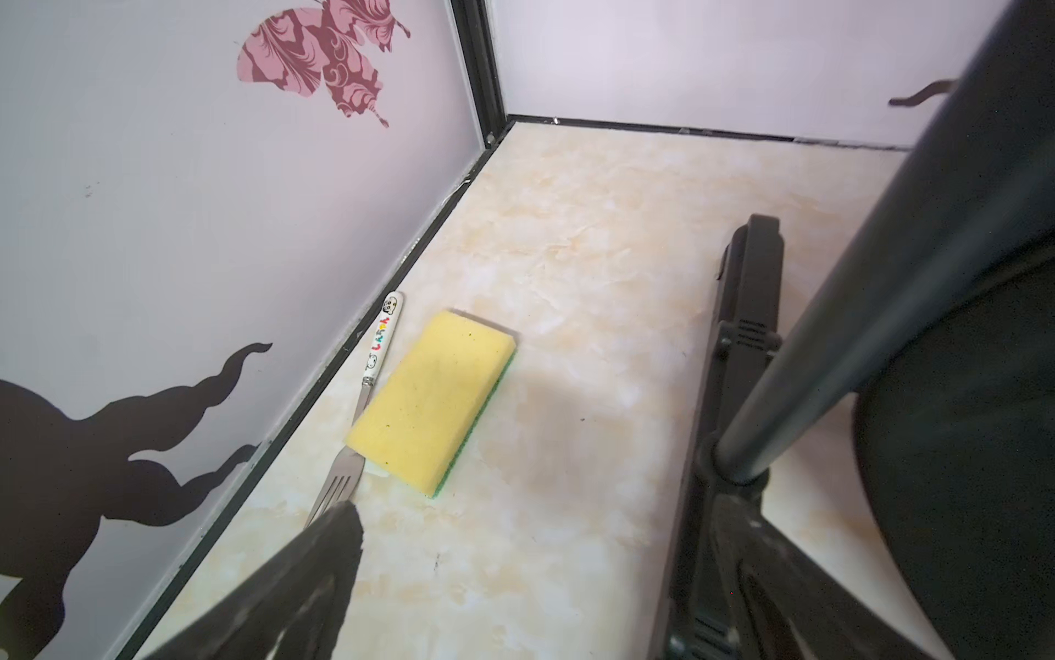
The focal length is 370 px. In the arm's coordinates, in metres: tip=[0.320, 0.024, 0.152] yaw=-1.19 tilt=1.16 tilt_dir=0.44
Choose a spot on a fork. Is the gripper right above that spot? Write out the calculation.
Fork: pixel (342, 485)
Spot straight below the gripper: (564, 586)
Error right in the picture ~ -0.148 m
Error up in the picture ~ 0.054 m
Picture right, in the arm's axes = (cos(yaw), sin(yaw)) = (cos(-1.19), sin(-1.19)) = (0.372, -0.928)
Picture up, in the arm's axes = (-sin(yaw), cos(yaw)) = (0.928, 0.372)
Move = error right * picture right + error up * picture up = -0.148 * (0.372, -0.928) + 0.054 * (0.928, 0.372) = (-0.005, 0.157) m
Goal = tip + move = (0.320, 0.024) + (-0.005, 0.157) = (0.315, 0.181) m
Distance to move = sqrt((-0.005)**2 + 0.157**2) = 0.157 m
Lined up (within 0.02 m)? 0.157 >= 0.02, so no
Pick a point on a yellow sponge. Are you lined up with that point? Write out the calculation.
Yellow sponge: pixel (434, 400)
Spot straight below the gripper: (564, 586)
Error right in the picture ~ -0.085 m
Error up in the picture ~ 0.101 m
Picture right, in the arm's axes = (cos(yaw), sin(yaw)) = (cos(-1.19), sin(-1.19)) = (0.372, -0.928)
Picture up, in the arm's axes = (-sin(yaw), cos(yaw)) = (0.928, 0.372)
Move = error right * picture right + error up * picture up = -0.085 * (0.372, -0.928) + 0.101 * (0.928, 0.372) = (0.062, 0.116) m
Goal = tip + move = (0.320, 0.024) + (0.062, 0.116) = (0.382, 0.140) m
Distance to move = sqrt(0.062**2 + 0.116**2) = 0.132 m
Lined up (within 0.02 m)? 0.132 >= 0.02, so no
